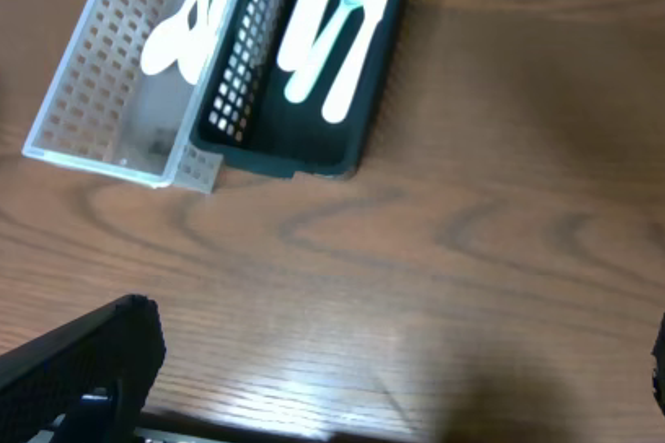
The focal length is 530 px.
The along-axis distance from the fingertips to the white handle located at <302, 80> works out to 0.395 m.
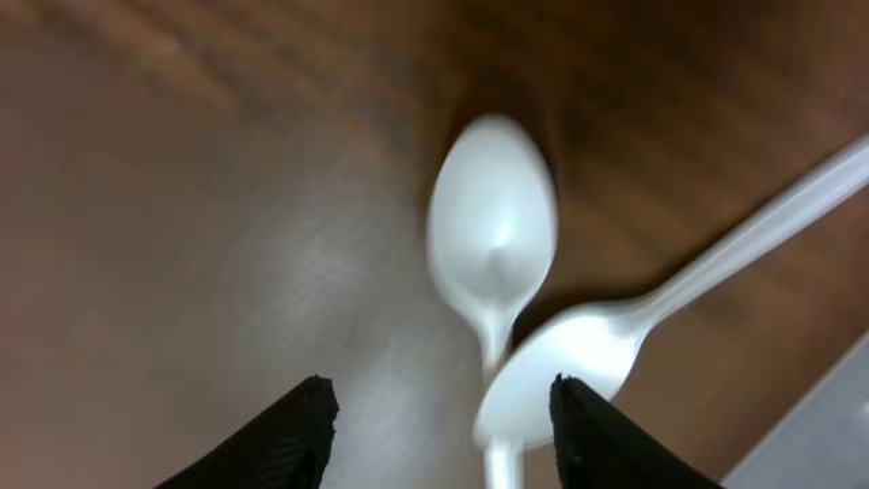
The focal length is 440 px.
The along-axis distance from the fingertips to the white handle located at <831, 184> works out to 0.059 m.
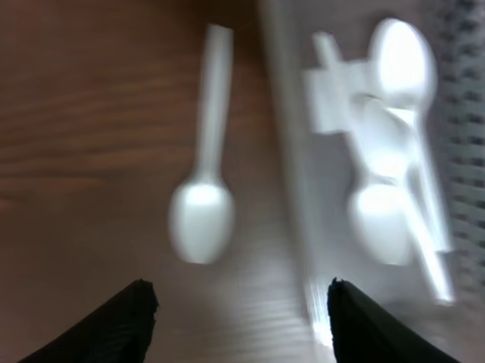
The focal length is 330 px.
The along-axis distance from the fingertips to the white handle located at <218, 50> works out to 0.173 m.
